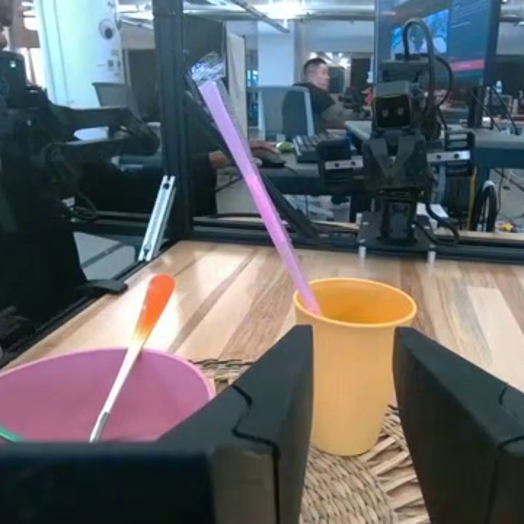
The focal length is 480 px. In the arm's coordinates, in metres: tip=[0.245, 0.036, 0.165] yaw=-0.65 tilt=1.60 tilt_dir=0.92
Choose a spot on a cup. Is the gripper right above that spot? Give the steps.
Cup: at (352, 357)
Spot straight below the gripper: below the image
Gap right in the image ≈ 0.016 m
Gap up in the image ≈ 0.148 m
Image right, in the arm's axes = (cos(yaw), sin(yaw)) = (cos(-0.65), sin(-0.65)) = (0.796, -0.605)
Image up, in the arm's axes = (-sin(yaw), cos(yaw)) = (0.605, 0.796)
Move = gap right * image right + gap up * image up = 0.016 * (0.796, -0.605) + 0.148 * (0.605, 0.796) = (0.102, 0.108) m
New position = tip + move = (0.245, 0.036) + (0.102, 0.108) = (0.347, 0.144) m
Distance to move = sqrt(0.102^2 + 0.108^2) = 0.149 m
Lined up (within 0.02 m)? 0.149 >= 0.02, so no
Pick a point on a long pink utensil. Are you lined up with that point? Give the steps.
Long pink utensil: at (255, 181)
Spot straight below the gripper: below the image
Gap right in the image ≈ -0.038 m
Gap up in the image ≈ 0.123 m
Image right, in the arm's axes = (cos(yaw), sin(yaw)) = (cos(-0.65), sin(-0.65)) = (0.796, -0.605)
Image up, in the arm's axes = (-sin(yaw), cos(yaw)) = (0.605, 0.796)
Move = gap right * image right + gap up * image up = -0.038 * (0.796, -0.605) + 0.123 * (0.605, 0.796) = (0.044, 0.121) m
New position = tip + move = (0.245, 0.036) + (0.044, 0.121) = (0.289, 0.157) m
Distance to move = sqrt(0.044^2 + 0.121^2) = 0.129 m
Lined up (within 0.02 m)? 0.129 >= 0.02, so no
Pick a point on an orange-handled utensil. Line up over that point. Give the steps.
Orange-handled utensil: at (153, 303)
Spot straight below the gripper: below the image
Gap right in the image ≈ -0.117 m
Gap up in the image ≈ 0.200 m
Image right, in the arm's axes = (cos(yaw), sin(yaw)) = (cos(-0.65), sin(-0.65)) = (0.796, -0.605)
Image up, in the arm's axes = (-sin(yaw), cos(yaw)) = (0.605, 0.796)
Move = gap right * image right + gap up * image up = -0.117 * (0.796, -0.605) + 0.200 * (0.605, 0.796) = (0.028, 0.230) m
New position = tip + move = (0.245, 0.036) + (0.028, 0.230) = (0.273, 0.266) m
Distance to move = sqrt(0.028^2 + 0.230^2) = 0.232 m
Already lined up (within 0.02 m)? 0.232 >= 0.02, so no
